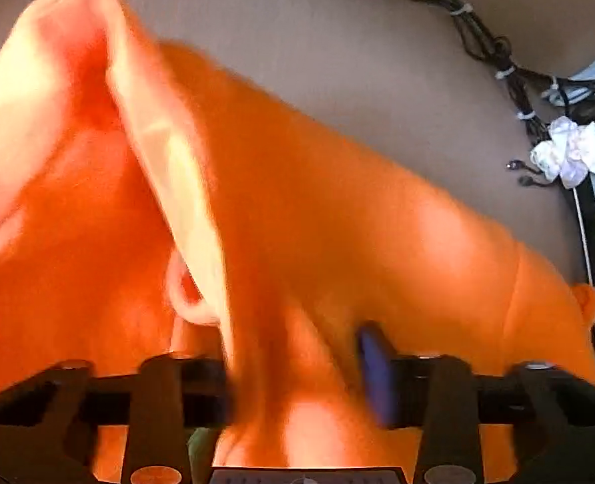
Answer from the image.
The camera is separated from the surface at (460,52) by 48.3 cm.
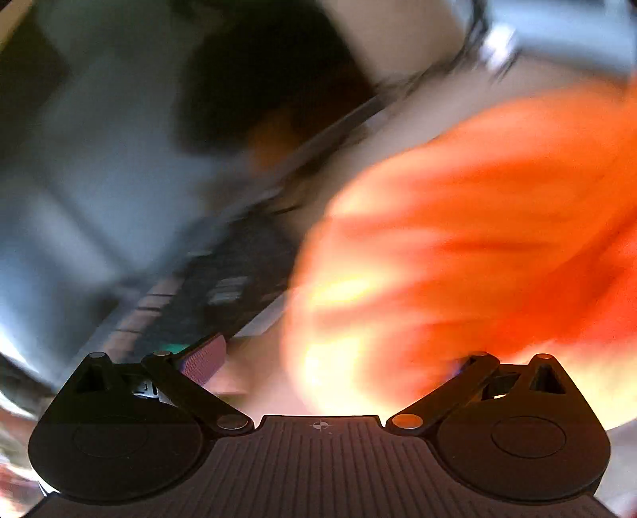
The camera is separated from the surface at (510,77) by 33.5 cm.
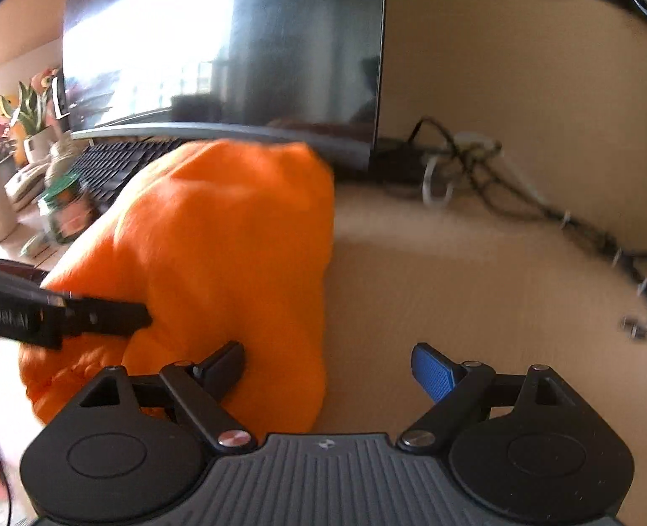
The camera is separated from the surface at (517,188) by 30.5 cm.
